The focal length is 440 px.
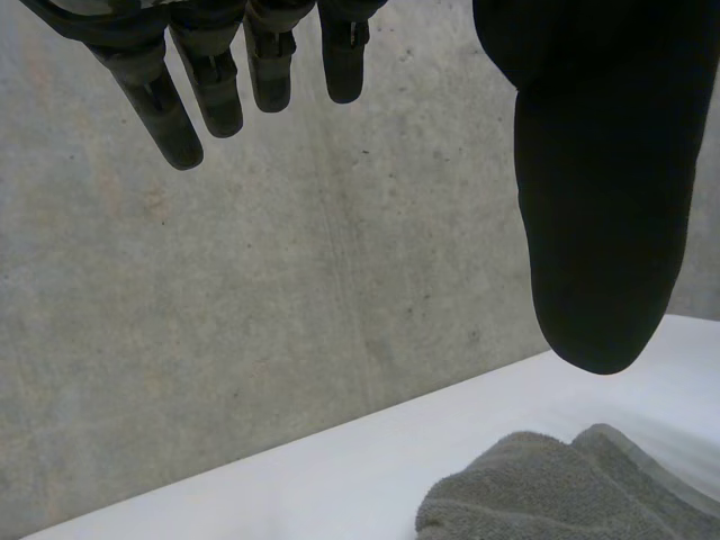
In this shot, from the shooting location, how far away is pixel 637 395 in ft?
2.184

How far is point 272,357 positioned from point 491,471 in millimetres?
405

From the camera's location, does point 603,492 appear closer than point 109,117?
Yes

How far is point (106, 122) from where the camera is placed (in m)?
0.592

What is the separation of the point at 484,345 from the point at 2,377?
2.410 ft

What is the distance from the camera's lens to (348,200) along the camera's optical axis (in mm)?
709

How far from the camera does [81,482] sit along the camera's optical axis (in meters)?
0.613

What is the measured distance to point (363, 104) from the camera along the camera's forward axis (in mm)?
706

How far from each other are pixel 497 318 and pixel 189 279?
536 millimetres

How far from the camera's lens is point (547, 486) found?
35.6 cm

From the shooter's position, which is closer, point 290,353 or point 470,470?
point 470,470

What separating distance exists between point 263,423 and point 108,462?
22.0 centimetres

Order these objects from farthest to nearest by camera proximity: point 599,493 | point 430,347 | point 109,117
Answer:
1. point 430,347
2. point 109,117
3. point 599,493

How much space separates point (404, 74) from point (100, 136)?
18.31 inches

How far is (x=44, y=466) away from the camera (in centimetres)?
59.8

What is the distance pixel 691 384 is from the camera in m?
0.664

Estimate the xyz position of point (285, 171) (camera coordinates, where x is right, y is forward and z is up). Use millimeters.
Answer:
(-116, 674, 156)

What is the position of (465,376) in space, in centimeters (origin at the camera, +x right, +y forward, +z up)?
(18.8, 79.9, -18.6)

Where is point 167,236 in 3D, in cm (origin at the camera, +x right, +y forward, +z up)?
(-27.6, 62.7, 5.3)

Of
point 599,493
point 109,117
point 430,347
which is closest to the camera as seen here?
point 599,493

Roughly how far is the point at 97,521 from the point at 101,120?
1.779 ft

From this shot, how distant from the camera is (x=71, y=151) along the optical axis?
58.2 centimetres

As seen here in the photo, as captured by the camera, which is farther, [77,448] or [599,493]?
[77,448]
